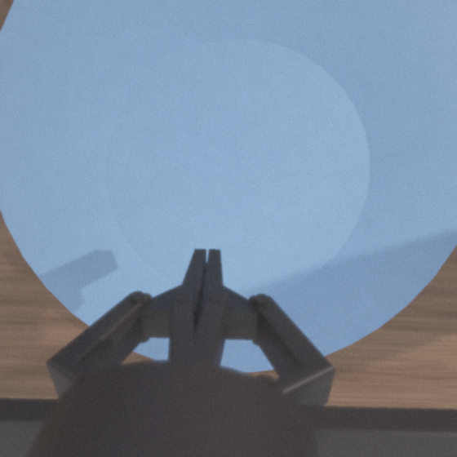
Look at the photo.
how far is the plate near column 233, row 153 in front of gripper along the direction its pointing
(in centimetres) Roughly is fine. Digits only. 5
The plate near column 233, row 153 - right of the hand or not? yes
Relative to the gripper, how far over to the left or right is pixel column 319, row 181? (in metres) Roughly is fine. 0.06 right
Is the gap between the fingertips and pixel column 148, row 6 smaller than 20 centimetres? yes
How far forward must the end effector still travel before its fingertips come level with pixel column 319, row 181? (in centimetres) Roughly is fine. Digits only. 5
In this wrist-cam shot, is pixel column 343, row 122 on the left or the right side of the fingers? right
